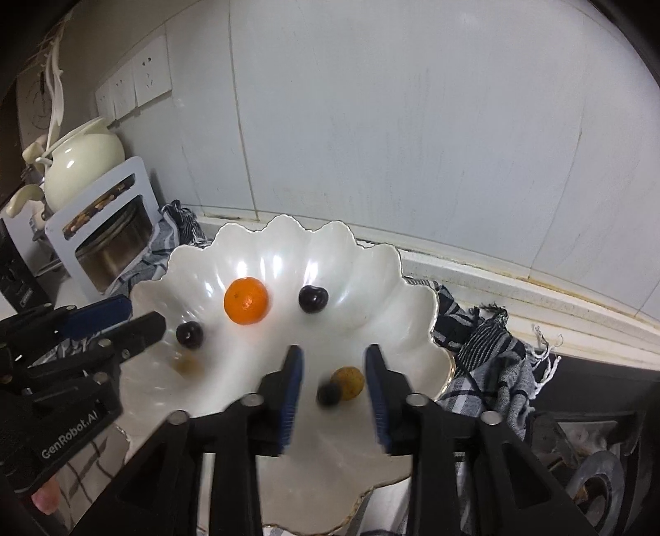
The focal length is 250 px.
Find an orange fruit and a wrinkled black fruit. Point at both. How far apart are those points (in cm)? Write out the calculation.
Orange fruit: pixel (246, 296), depth ≈ 22.7 cm
Wrinkled black fruit: pixel (312, 298), depth ≈ 24.4 cm
Offset in the image plane ≈ 6.1 cm
Depth offset = 24.4 − 22.7 = 1.7 cm
Straight-line distance = √(offset in the image plane² + depth offset²) = √(6.1² + 1.7²) = 6.3 cm
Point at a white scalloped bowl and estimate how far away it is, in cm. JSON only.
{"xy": [312, 488], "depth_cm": 12.6}
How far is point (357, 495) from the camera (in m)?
0.102
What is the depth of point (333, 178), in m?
0.241
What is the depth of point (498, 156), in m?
0.164
